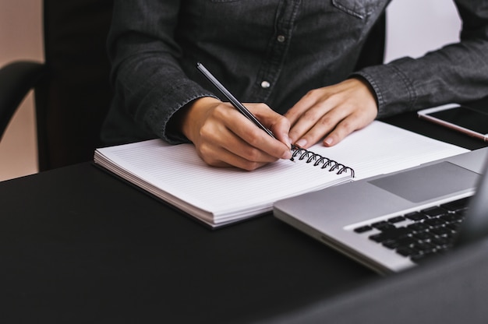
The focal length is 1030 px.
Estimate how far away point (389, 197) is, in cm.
95.5
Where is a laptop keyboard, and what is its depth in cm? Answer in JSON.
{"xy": [419, 230], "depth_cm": 88.6}
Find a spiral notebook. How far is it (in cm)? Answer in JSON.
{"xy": [266, 181], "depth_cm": 102.0}
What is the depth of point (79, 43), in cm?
144.5
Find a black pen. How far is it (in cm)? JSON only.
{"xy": [232, 99], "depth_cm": 104.5}
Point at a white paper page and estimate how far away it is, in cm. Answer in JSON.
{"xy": [217, 181], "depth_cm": 102.5}
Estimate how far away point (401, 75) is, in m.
1.303
